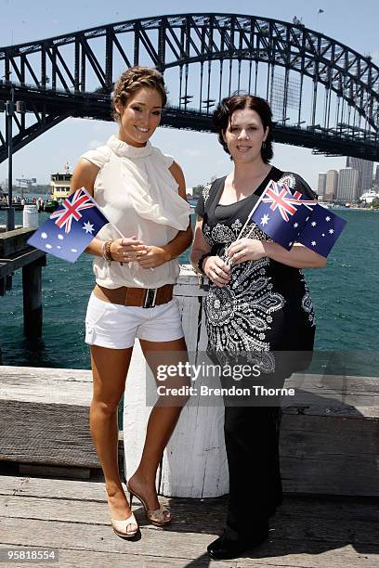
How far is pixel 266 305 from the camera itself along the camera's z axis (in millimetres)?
2023

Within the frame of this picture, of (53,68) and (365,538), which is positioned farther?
(53,68)

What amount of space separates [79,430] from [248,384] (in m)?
0.77

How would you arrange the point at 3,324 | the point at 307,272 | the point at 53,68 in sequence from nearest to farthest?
the point at 3,324 → the point at 307,272 → the point at 53,68

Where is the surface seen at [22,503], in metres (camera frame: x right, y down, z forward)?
(-0.63, 0.83, 2.21)

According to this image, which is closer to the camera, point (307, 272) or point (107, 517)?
point (107, 517)

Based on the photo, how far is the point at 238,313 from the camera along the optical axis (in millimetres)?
2066

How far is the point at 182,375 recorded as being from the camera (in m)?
2.26

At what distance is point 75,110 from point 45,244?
42461 millimetres

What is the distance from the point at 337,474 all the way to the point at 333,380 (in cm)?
41

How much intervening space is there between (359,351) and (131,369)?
36.2ft

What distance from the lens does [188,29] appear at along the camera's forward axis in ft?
202

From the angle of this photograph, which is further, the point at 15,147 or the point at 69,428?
the point at 15,147

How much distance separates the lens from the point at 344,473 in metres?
2.38

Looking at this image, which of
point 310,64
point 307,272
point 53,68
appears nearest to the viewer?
point 307,272

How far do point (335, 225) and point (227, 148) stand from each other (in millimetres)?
491

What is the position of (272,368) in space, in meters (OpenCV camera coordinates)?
(0.29, 0.30, 2.06)

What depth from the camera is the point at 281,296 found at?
2025 millimetres

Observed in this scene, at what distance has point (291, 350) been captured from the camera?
204 cm

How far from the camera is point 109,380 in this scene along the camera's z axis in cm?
215

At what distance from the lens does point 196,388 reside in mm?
2373

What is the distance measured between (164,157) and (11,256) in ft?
29.8

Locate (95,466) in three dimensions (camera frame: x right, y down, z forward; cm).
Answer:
(-39, 76, 244)
